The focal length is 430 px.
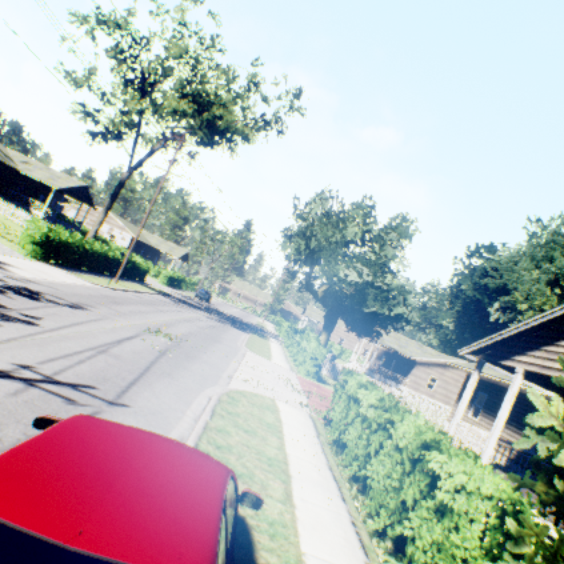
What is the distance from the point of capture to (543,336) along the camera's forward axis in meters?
12.4

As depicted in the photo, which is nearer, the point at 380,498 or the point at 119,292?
the point at 380,498

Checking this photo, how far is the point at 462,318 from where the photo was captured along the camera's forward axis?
67023 mm

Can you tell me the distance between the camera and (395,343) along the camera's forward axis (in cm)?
4918

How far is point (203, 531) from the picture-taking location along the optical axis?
246cm

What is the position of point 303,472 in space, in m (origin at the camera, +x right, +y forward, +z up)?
(0.47, 8.72, -4.04)

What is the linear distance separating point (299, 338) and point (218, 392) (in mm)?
18313

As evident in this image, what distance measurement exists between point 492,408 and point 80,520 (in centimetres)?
2335

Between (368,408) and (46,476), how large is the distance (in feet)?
29.5

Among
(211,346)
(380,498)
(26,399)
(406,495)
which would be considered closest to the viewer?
(406,495)

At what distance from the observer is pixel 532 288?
5242 centimetres

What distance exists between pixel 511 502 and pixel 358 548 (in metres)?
2.52

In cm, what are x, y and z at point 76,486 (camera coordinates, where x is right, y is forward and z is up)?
(-113, 240, -114)

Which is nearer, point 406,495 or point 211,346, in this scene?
point 406,495

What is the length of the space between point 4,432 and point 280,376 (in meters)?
16.1

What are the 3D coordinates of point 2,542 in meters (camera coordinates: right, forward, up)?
(-1.25, 1.95, -1.18)

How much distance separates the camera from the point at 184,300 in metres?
46.3

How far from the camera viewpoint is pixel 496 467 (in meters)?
15.0

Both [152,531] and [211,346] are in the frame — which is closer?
[152,531]

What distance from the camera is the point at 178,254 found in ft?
264

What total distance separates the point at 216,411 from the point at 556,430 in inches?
312

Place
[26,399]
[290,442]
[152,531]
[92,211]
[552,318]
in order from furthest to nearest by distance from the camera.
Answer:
[92,211], [552,318], [290,442], [26,399], [152,531]

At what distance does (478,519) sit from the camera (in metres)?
5.27
